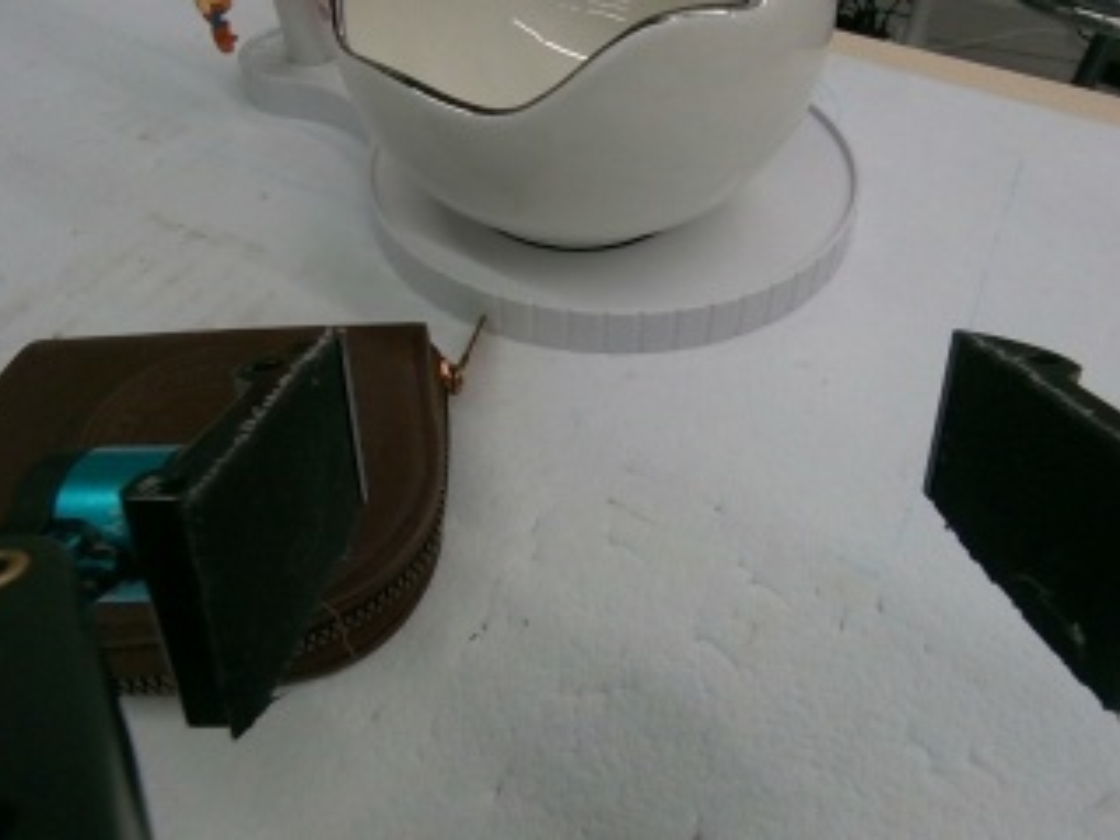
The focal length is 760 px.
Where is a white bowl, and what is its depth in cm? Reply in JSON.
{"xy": [582, 117], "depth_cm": 16.7}
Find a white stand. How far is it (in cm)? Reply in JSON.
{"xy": [691, 288], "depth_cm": 21.7}
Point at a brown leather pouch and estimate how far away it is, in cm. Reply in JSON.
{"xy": [138, 390], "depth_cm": 16.9}
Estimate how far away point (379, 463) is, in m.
0.160
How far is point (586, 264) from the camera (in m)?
0.224
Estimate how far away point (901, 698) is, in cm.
15.4
